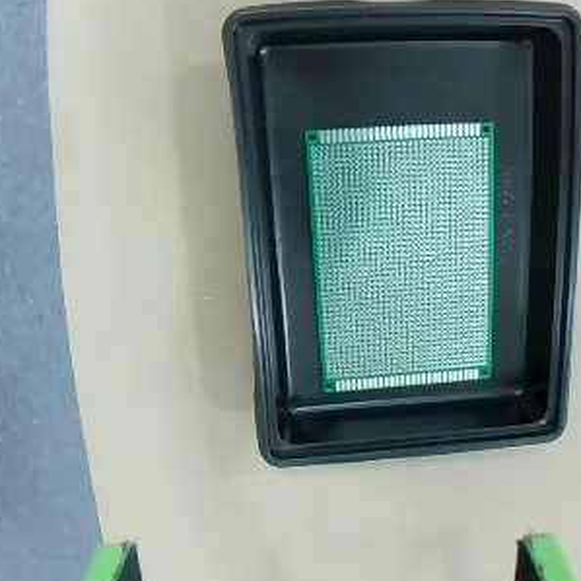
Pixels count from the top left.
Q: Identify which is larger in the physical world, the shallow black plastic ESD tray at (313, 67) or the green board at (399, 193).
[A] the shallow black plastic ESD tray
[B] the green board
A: [A] the shallow black plastic ESD tray
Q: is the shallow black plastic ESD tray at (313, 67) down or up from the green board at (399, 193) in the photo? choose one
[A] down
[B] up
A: [B] up
